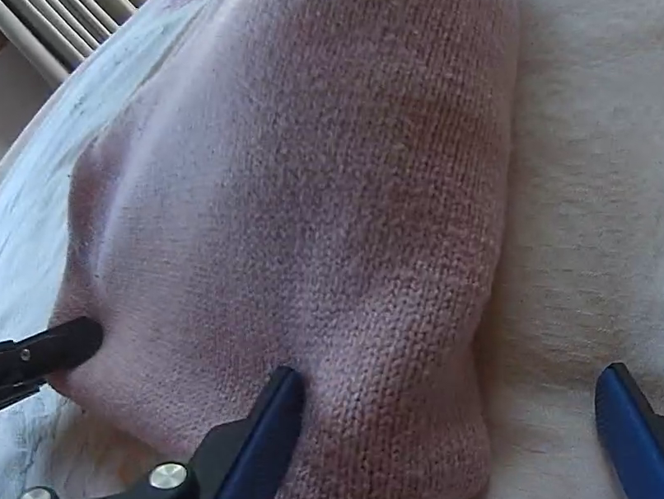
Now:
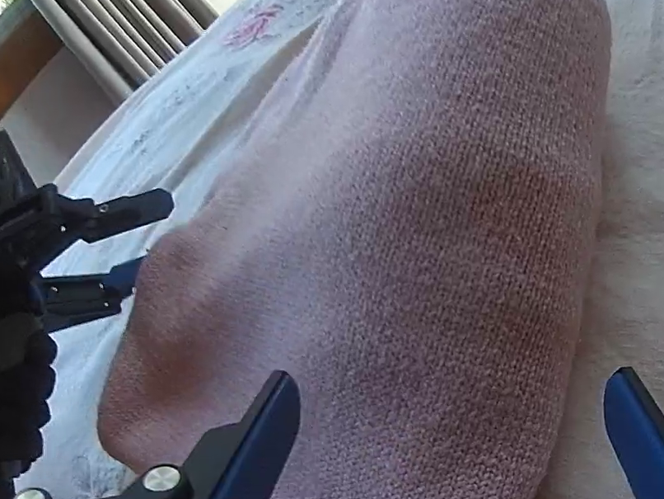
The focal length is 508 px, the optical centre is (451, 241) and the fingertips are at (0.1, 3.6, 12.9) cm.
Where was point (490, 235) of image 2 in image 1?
[386, 33]
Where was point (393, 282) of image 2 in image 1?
[286, 97]
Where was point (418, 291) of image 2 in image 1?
[312, 100]
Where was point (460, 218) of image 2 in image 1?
[353, 22]
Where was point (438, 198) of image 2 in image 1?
[329, 8]
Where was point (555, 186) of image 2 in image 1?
out of view
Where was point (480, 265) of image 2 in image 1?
[376, 63]
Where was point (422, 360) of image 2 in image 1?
[321, 172]
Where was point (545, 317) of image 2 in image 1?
[458, 110]
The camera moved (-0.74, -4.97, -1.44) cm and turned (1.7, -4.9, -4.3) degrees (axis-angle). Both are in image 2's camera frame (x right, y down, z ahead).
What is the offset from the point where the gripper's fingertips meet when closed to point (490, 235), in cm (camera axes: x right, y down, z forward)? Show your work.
In image 1: (386, 33)
Lens distortion: significant, but it mostly cancels in the depth
With the camera's turn undone = (386, 33) rotated by (-1.7, 4.9, 4.3) degrees = (445, 49)
Shift in y = 49 - 235 = -186 px
Pixels from centre = 49 - 241 = -192 px
Depth = (focal length × move down - pixels from centre × move ahead) / shift = (508 × (-4.97) - (-192) × (-1.44)) / (-186) = (-2524.76 - 276.48) / (-186) = -2801.24 / (-186) = 15.1 cm
Right of the camera = (x - centre x) × depth / focal length = (490 - 451) × 15.1 / 508 = 1.2 cm
Down from the camera = (y - centre y) × depth / focal length = (235 - 241) × 15.1 / 508 = -0.2 cm
From the fingertips = (right, down, depth) - fingertips = (1.2, -0.2, 15.1) - (0.1, 3.6, 12.9) = (1.1, -3.8, 2.2) cm
Between the fingers? no
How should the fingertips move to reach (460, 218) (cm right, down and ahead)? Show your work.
In image 1: (353, 22)
Lens distortion: too large to triangulate
Depth ≈ 14.2 cm
Right of the camera = (x - centre x) × depth / focal length = (460 - 451) × 14.2 / 508 = 0.3 cm
Down from the camera = (y - centre y) × depth / focal length = (218 - 241) × 14.2 / 508 = -0.6 cm
From the fingertips = (right, down, depth) - fingertips = (0.3, -0.6, 14.2) - (0.1, 3.6, 12.9) = (0.2, -4.2, 1.3) cm
Between the fingers? no
